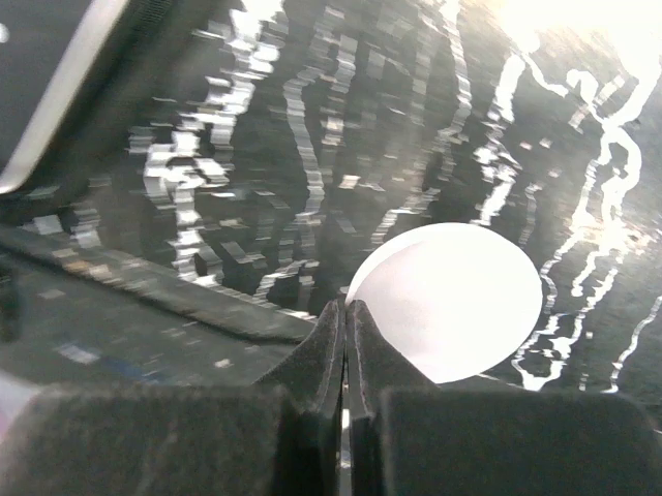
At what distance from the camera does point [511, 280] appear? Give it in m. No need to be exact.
Roughly 0.14 metres from the viewpoint.
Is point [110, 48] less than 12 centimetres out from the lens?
No
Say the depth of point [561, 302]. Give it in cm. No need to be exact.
Point [561, 302] sits about 22 centimetres away.
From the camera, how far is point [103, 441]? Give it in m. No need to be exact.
Roughly 0.03 metres from the viewpoint.
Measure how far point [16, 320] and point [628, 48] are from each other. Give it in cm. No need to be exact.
I get 45 centimetres.
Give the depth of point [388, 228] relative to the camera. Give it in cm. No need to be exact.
Estimated at 24 centimetres.
